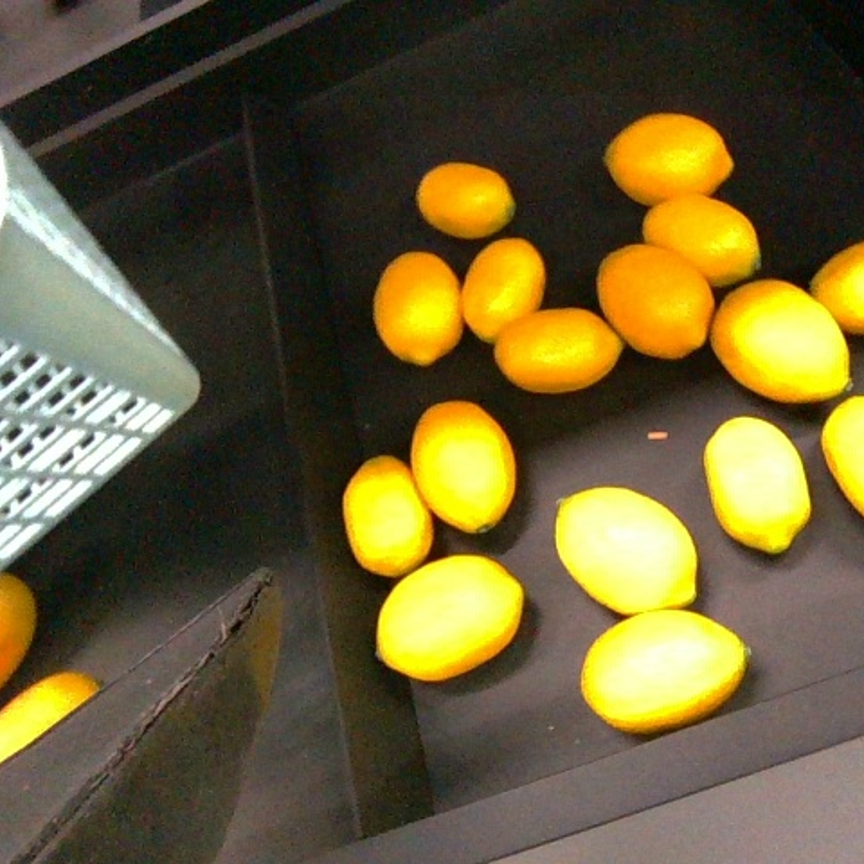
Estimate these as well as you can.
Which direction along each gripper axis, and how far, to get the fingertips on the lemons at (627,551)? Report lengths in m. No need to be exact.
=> It's 0.05 metres to the right, 0.18 metres down and 0.24 metres forward in the gripper's frame.
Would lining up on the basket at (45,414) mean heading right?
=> no
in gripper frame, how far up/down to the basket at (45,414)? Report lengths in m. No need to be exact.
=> In gripper coordinates, the vertical correction needed to align with the basket at (45,414) is 0.06 metres down.
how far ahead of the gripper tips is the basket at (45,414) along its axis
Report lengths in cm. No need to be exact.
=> 17 centimetres.
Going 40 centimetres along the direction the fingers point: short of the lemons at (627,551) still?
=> no
